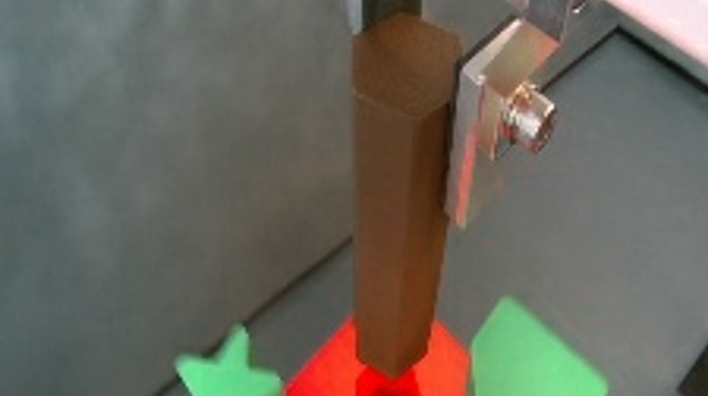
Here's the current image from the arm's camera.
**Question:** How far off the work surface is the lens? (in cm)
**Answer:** 29.3

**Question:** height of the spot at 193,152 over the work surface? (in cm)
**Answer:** 7.5

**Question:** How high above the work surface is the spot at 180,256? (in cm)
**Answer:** 4.5

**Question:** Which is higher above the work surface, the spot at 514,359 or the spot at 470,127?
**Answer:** spot at 470,127

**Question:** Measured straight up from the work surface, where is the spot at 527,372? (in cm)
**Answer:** 15.1

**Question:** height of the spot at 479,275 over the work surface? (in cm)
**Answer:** 0.0

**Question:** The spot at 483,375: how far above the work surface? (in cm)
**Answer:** 15.1

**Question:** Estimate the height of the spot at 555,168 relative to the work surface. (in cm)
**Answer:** 0.0

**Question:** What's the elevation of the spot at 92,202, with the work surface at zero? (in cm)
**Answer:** 7.9

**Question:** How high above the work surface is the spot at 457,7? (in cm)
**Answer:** 6.8

